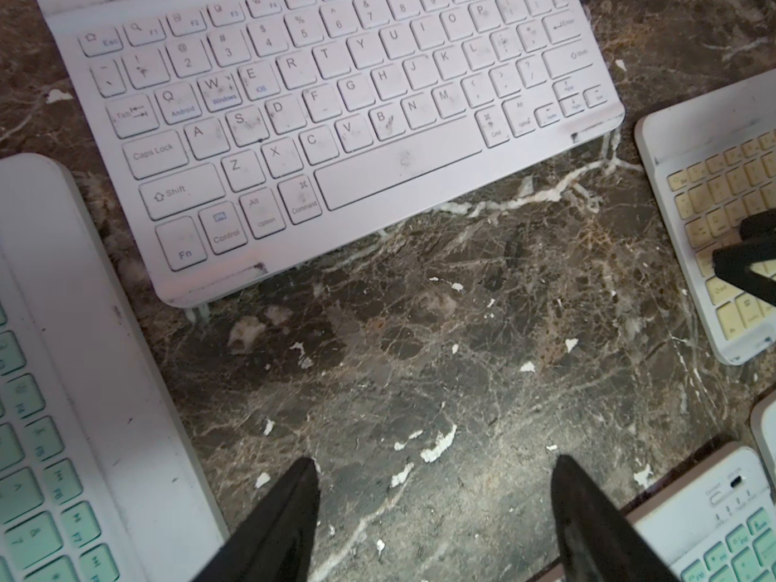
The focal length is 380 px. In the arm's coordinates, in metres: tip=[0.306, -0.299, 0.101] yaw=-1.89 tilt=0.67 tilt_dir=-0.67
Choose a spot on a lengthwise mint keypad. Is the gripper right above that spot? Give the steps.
Lengthwise mint keypad: pixel (3, 532)
Going straight down, the gripper lands at: (384, 408)
Gap right in the image: about -0.137 m
Gap up in the image: about -0.033 m
Image right, in the arm's axes = (cos(yaw), sin(yaw)) = (cos(-1.89), sin(-1.89)) = (-0.314, -0.949)
Image up, in the arm's axes = (-sin(yaw), cos(yaw)) = (0.949, -0.314)
Move = gap right * image right + gap up * image up = -0.137 * (-0.314, -0.949) + (-0.033) * (0.949, -0.314) = (0.012, 0.140) m
Goal = tip + move = (0.306, -0.299) + (0.012, 0.140) = (0.318, -0.159) m
Length of the move = sqrt(0.012^2 + 0.140^2) = 0.141 m
Lined up (within 0.02 m)? 0.141 >= 0.02, so no
